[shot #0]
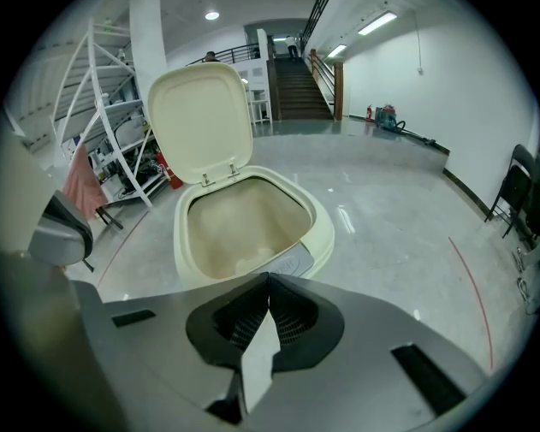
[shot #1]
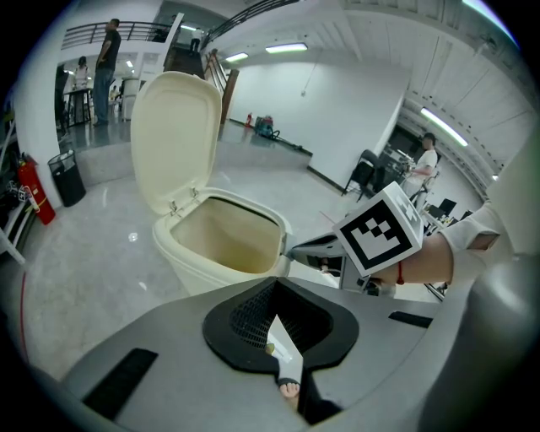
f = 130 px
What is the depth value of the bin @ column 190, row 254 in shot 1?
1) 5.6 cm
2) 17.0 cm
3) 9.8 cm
2
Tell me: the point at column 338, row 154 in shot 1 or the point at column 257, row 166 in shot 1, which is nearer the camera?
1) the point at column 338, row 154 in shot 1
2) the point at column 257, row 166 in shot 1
2
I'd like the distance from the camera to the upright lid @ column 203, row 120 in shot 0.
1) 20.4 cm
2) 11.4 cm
1
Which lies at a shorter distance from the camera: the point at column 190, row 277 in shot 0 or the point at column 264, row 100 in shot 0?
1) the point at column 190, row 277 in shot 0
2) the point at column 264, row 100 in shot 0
1
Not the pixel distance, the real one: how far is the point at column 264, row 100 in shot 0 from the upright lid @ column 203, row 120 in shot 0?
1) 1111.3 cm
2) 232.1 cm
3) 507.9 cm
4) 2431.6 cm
2
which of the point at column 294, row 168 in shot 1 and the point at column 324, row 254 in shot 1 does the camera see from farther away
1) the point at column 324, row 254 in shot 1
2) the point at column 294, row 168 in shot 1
2
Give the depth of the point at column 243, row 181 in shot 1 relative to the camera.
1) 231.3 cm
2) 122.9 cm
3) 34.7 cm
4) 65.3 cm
2
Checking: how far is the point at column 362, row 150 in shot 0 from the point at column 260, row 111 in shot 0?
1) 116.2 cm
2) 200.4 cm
2
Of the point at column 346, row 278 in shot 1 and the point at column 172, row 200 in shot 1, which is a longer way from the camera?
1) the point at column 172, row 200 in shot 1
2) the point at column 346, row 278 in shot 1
1
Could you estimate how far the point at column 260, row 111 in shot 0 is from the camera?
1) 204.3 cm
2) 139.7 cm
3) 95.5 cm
1
